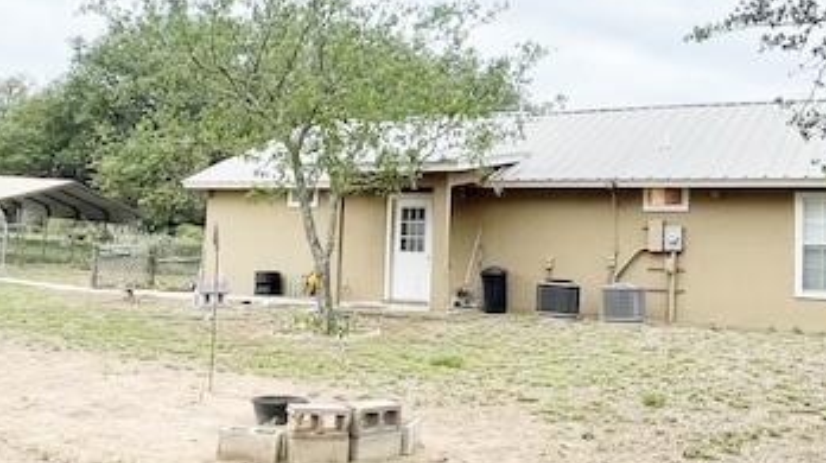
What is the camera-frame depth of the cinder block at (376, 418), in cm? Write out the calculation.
Edges: (351, 418), (402, 418)
Actual size across the line of sight ≈ 29.3 cm
Size in pixels = 402 - 351 = 51 px
Focal length ≈ 840 px
Distance from the camera = focal length × actual size / size in pixels = 840 × 29.3 / 51 = 482.6 cm
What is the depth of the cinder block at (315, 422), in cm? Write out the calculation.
Edges: (288, 419), (351, 421)
Actual size across the line of sight ≈ 35.3 cm
Size in pixels = √((351 - 288)² + (421 - 419)²) = 63 px
Distance from the camera = focal length × actual size / size in pixels = 840 × 35.3 / 63 = 470.7 cm
